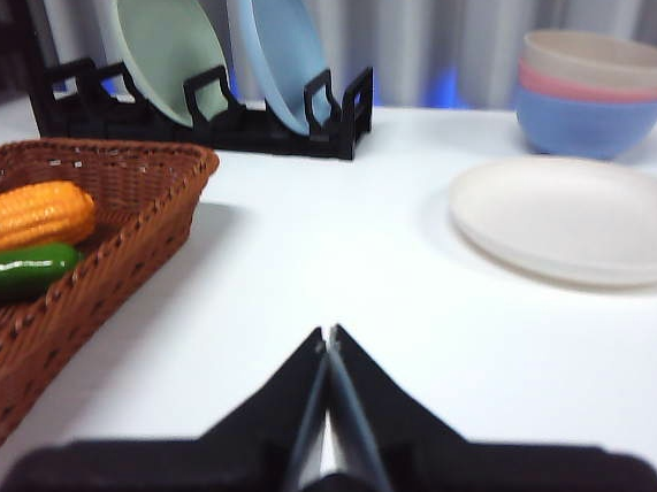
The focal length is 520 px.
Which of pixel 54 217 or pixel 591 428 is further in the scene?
pixel 54 217

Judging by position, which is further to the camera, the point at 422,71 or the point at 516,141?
the point at 422,71

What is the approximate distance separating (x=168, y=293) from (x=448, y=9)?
59.6cm

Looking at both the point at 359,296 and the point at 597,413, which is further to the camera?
the point at 359,296

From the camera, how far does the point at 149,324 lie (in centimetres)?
33.7

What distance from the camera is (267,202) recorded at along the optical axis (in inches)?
19.50

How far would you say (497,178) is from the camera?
0.485 m

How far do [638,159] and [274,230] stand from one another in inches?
16.26

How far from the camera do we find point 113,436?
0.262 meters

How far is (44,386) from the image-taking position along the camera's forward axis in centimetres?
28.1

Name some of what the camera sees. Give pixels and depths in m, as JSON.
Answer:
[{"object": "corn", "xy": [21, 220], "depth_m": 0.344}, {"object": "cucumber", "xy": [9, 274], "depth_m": 0.315}, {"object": "basket", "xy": [125, 254], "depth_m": 0.297}]

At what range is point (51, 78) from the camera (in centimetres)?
65.5

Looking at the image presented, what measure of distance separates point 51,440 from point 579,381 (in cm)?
27.7

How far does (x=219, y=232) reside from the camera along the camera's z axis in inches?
17.52

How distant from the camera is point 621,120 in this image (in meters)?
0.499

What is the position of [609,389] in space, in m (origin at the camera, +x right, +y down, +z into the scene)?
(0.151, 0.077, 0.281)

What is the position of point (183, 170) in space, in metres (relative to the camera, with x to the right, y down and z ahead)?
(-0.119, -0.062, 0.427)

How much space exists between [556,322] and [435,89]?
0.538 meters
